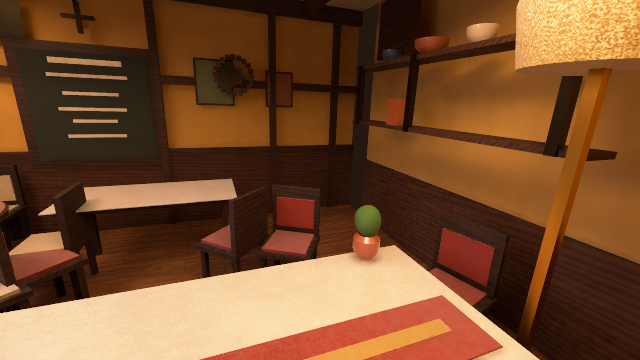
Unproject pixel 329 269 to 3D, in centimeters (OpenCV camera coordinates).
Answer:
(6.0, 56.4, 176.5)

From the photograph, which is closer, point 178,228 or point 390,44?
point 390,44

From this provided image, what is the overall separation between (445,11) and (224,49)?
2.765m

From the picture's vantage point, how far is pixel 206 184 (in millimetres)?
3422

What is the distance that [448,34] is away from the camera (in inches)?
109.69

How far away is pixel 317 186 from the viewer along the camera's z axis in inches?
189.81

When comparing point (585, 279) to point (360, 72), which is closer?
point (585, 279)

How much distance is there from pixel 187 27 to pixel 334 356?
4067mm

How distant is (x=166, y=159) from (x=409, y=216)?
3326 millimetres

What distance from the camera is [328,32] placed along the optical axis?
14.014 ft

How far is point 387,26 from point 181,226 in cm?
375.0

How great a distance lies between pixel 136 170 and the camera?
3.789 m

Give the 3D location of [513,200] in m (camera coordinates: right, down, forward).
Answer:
(1.576, 0.167, 2.283)

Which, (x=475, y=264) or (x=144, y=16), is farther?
(x=144, y=16)

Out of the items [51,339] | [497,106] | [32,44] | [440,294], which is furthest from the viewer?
[32,44]

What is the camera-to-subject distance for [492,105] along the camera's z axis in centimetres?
240.1

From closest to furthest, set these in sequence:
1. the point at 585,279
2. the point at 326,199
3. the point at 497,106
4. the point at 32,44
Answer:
the point at 585,279, the point at 497,106, the point at 32,44, the point at 326,199

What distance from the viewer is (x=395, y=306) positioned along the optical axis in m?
1.461

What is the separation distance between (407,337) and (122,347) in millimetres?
1215

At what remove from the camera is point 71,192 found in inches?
96.76

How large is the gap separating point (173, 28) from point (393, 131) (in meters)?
3.128

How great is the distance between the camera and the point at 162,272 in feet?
9.721

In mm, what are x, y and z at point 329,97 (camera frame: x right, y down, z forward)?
(154, -1338, 4545)
